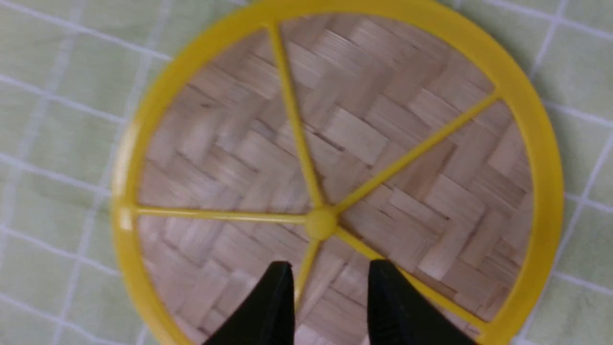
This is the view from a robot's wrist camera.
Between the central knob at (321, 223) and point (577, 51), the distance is 154 mm.
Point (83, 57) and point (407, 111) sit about 182 mm from each other.
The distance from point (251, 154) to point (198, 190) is 33 mm.
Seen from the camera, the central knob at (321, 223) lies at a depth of 197 mm.
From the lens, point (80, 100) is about 246 mm away.
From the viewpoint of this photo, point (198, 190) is 216 mm away.
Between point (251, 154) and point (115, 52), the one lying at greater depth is point (115, 52).
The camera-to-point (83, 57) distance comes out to 245 mm.
